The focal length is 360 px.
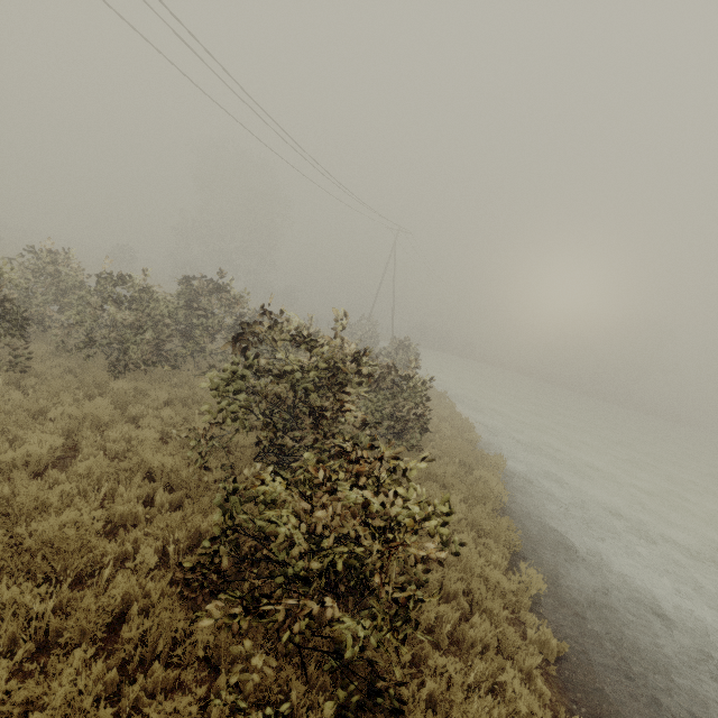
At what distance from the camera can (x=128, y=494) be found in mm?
5773

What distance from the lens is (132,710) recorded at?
134 inches

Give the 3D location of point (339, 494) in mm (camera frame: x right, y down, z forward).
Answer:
(-181, 1247, 3312)

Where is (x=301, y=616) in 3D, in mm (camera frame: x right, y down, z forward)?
(-560, 2493, 3477)

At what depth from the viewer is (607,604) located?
704 centimetres

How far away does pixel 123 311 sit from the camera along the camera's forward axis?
991 cm

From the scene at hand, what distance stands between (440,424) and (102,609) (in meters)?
11.0

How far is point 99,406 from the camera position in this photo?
324 inches

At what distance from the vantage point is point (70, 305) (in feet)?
38.4

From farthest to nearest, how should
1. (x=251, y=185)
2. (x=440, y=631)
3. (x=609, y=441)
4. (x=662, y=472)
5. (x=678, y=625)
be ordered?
1. (x=251, y=185)
2. (x=609, y=441)
3. (x=662, y=472)
4. (x=678, y=625)
5. (x=440, y=631)

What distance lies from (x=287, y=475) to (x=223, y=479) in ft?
6.23

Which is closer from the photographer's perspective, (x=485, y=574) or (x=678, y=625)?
(x=485, y=574)

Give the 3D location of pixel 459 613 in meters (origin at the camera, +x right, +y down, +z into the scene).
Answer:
(1.45, 3.67, 5.18)

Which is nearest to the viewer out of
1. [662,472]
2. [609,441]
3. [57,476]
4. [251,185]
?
[57,476]

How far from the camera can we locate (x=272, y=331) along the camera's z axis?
21.1 feet

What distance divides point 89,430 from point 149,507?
263cm

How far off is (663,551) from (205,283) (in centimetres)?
1607

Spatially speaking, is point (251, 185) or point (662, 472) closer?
point (662, 472)

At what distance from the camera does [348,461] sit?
13.5 feet

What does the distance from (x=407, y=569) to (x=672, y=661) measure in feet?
20.5

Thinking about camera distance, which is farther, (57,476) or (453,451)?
(453,451)
